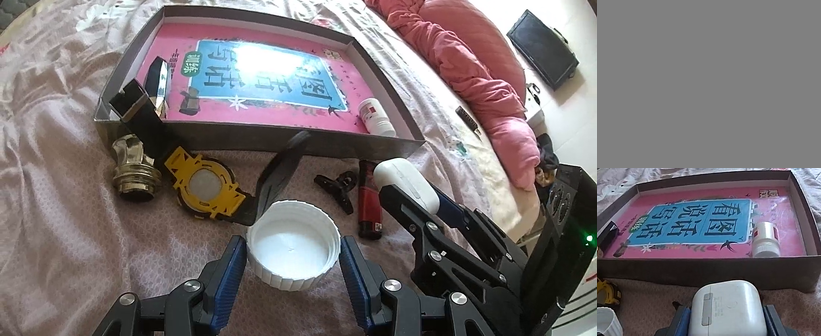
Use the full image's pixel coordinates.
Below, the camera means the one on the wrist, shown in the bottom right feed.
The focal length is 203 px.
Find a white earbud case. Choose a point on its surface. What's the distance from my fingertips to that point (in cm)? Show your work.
Where the fingertips would meet: pixel (728, 314), depth ≈ 12.9 cm
White earbud case: pixel (727, 319), depth ≈ 10.2 cm
Ahead = object depth − fingertip depth = 10.2 − 12.9 = -2.7 cm
Right of the fingertips ≈ -0.1 cm
Down from the fingertips ≈ -0.5 cm
Straight-line distance = √(ahead² + right² + down²) = √((-2.7)² + (-0.1)² + (-0.5)²) = 2.7 cm
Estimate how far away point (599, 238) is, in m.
0.238
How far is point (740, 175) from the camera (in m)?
0.333
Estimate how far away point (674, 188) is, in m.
0.362
